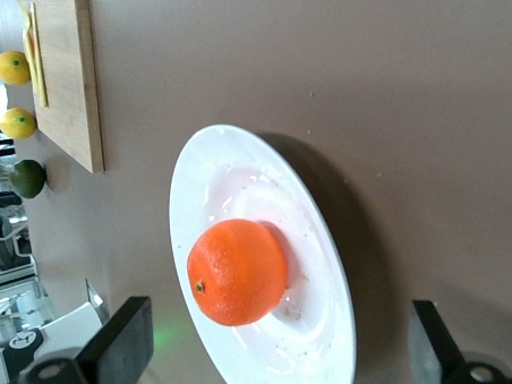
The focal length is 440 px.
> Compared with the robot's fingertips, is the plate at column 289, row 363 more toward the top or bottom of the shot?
Bottom
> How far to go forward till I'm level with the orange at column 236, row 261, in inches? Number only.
4.6
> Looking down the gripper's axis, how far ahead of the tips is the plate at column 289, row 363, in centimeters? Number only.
14.3
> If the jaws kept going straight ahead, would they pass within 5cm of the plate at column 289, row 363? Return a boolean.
False
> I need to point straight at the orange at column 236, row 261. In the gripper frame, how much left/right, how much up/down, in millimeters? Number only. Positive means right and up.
[-38, -26]
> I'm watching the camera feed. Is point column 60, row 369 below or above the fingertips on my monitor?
Below
